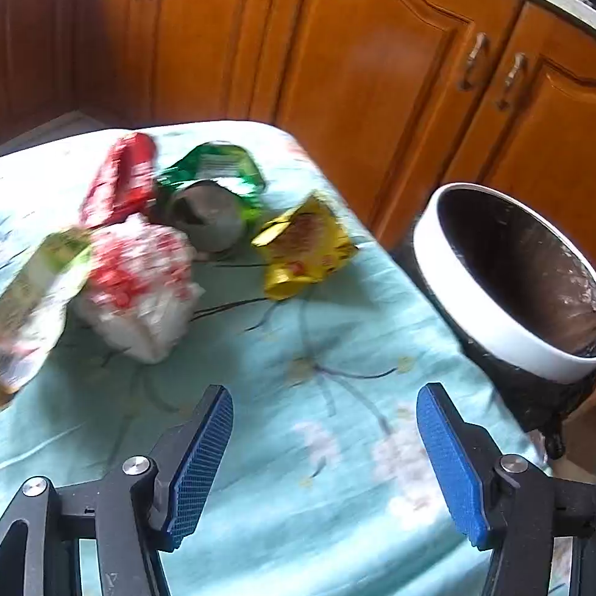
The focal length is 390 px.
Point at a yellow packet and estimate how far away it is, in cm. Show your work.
Pixel: (303, 244)
Endpoints: (266, 269), (338, 222)
Apparent size = √((338 − 266)² + (269 − 222)²) = 86 px
Physical size ≈ 4.9 cm
Depth = focal length × physical size / apparent size = 390 × 4.9 / 86 = 22.2 cm
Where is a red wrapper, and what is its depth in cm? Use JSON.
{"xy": [120, 192], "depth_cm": 17.8}
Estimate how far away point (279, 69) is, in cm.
69.1
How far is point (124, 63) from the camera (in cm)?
88.1
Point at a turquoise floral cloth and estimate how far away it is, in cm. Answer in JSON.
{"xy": [326, 553], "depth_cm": 13.3}
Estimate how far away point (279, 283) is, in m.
0.212
